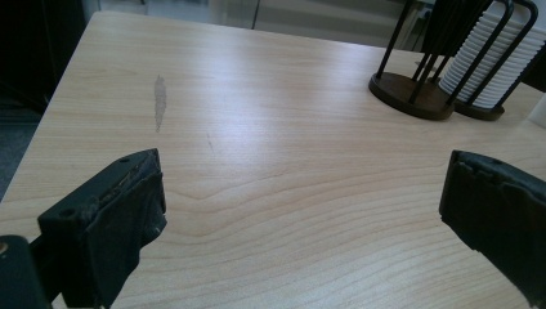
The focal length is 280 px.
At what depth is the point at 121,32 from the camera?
0.327 metres

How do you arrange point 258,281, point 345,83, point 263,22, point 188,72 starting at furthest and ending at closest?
point 263,22
point 345,83
point 188,72
point 258,281

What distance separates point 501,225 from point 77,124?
228mm

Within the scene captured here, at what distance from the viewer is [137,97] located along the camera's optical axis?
22.8 centimetres

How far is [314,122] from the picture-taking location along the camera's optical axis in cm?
25.9

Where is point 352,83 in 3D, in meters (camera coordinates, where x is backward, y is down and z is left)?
(-0.365, -0.094, -0.103)

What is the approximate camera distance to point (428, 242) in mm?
172

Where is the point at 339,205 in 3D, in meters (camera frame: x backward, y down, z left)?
(-0.181, 0.033, -0.043)

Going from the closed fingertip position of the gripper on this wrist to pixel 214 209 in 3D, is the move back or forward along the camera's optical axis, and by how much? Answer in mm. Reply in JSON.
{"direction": "forward", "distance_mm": 44}

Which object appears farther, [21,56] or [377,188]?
[21,56]

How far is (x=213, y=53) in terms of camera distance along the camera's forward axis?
33.8 cm

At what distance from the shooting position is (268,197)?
0.567ft

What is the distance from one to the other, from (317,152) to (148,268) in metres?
0.144

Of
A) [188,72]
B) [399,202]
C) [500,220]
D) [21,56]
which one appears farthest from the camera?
[21,56]

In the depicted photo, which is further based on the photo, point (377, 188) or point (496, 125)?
point (496, 125)

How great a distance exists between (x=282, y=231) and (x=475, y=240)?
9.3cm

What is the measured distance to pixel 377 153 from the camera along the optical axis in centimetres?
24.0

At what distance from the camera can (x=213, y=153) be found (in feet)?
0.634

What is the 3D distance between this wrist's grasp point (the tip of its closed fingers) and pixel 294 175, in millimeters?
81

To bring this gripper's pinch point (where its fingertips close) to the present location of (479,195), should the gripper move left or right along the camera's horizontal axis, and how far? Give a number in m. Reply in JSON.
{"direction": "right", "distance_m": 0.050}

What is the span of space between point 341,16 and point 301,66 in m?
1.475

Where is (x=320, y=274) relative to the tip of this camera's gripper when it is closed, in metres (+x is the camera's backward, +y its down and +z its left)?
(-0.025, 0.053, -0.014)

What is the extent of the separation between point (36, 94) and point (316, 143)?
4.292 ft

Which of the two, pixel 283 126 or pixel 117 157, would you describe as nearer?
pixel 117 157

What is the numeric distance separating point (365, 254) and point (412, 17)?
1953 mm

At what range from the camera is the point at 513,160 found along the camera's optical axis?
0.953ft

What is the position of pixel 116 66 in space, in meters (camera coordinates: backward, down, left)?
(-0.261, -0.083, 0.147)
